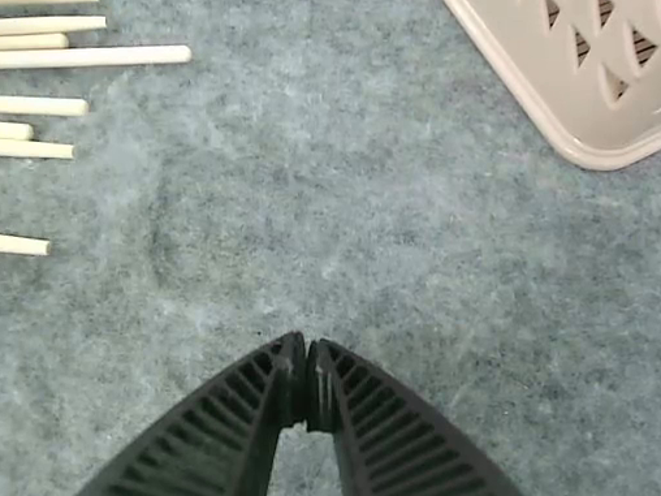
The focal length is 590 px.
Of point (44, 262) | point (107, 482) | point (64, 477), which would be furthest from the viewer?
point (44, 262)

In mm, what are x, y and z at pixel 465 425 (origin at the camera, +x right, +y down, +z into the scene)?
(37, 49, 161)

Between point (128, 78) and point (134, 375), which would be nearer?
point (134, 375)

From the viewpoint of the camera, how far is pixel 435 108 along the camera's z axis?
0.202 meters

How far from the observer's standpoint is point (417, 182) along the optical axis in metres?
0.190

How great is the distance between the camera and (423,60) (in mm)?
210

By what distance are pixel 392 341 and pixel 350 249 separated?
31 millimetres

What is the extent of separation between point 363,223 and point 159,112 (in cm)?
7.9

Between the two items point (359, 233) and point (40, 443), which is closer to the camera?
point (40, 443)

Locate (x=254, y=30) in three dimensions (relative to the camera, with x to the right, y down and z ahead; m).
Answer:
(-0.027, -0.079, 0.214)

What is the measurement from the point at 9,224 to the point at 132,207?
36 millimetres

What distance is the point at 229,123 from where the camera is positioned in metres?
0.198

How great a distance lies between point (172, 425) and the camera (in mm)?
97

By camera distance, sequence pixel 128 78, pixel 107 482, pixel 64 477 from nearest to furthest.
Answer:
pixel 107 482
pixel 64 477
pixel 128 78

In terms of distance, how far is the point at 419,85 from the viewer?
0.206m

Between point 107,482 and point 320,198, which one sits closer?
point 107,482

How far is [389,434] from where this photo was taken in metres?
0.099

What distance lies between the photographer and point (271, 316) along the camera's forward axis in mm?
172

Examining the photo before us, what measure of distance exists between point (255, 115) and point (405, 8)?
2.87 inches

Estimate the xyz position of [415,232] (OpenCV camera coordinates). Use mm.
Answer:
(27, -5, 183)

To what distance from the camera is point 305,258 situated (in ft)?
0.589

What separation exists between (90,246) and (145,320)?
0.098ft

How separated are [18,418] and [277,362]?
0.285ft
